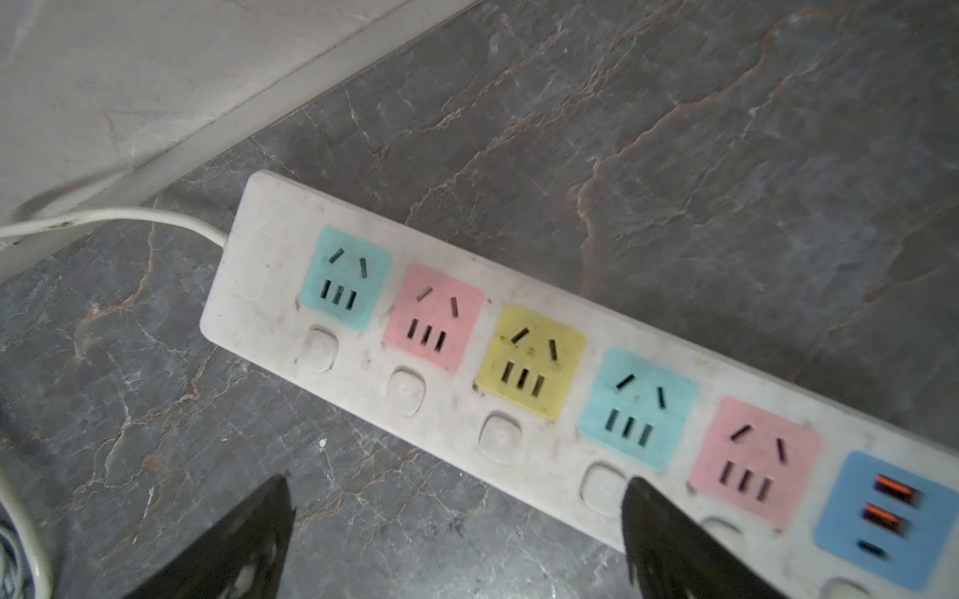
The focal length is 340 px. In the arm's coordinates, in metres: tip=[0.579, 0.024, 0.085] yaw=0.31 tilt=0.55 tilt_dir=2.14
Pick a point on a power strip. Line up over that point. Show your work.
Power strip: pixel (456, 383)
Going straight down, the gripper lands at: (480, 439)
Error right in the image ~ -0.010 m
Error up in the image ~ 0.021 m
Image right, in the arm's axes = (cos(yaw), sin(yaw)) = (cos(0.31), sin(0.31)) = (0.952, 0.305)
Image up, in the arm's axes = (-sin(yaw), cos(yaw)) = (-0.305, 0.952)
Move = error right * image right + error up * image up = -0.010 * (0.952, 0.305) + 0.021 * (-0.305, 0.952) = (-0.016, 0.017) m
Target = tip + move = (0.579, 0.024) + (-0.016, 0.017) = (0.563, 0.041) m
Distance to move = sqrt((-0.016)**2 + 0.017**2) = 0.023 m
Lined up before moving (within 0.02 m)? 0.023 >= 0.02, so no
